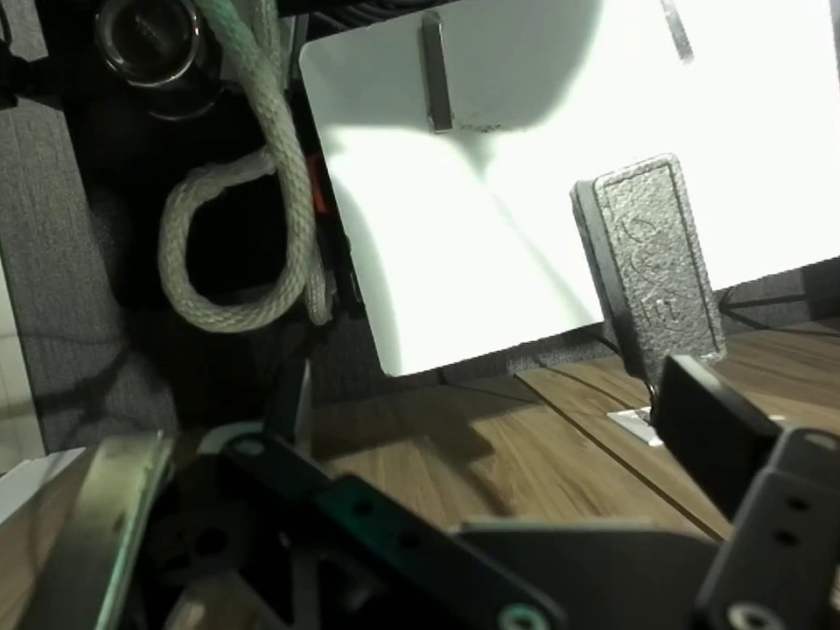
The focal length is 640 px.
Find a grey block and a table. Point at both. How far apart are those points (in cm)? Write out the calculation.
Grey block: at (660, 253), depth ≈ 36.2 cm
Table: at (407, 262), depth ≈ 37.6 cm
Difference across the image ≈ 14.2 cm
Depth difference = 37.6 - 36.2 = 1.4 cm
Distance = sqrt(difference across the image^2 + depth difference^2) = sqrt(14.2^2 + 1.4^2) = 14.3 cm
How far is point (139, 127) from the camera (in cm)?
40.2
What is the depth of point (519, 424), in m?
1.028
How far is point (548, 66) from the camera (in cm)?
36.3
